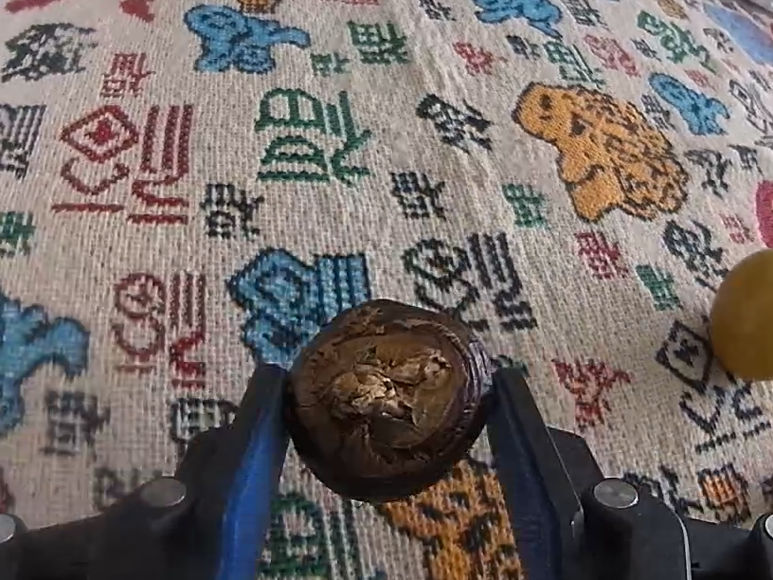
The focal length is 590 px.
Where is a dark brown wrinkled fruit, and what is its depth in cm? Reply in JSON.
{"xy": [389, 389], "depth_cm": 10.0}
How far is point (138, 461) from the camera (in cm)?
13.4
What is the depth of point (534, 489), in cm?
7.9
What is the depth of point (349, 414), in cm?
9.8
